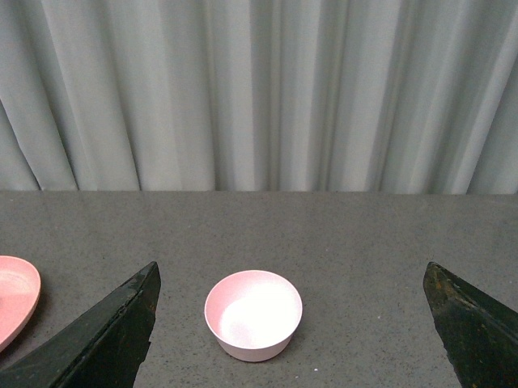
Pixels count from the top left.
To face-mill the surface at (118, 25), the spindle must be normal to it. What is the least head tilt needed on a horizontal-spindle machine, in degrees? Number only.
4

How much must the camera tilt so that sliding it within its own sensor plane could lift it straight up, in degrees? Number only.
30

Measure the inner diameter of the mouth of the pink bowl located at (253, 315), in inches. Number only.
4.4

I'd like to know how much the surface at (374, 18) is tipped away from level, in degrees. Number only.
86

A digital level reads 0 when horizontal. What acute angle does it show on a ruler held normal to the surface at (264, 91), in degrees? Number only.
0

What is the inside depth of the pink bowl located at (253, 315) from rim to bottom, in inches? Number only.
1.6

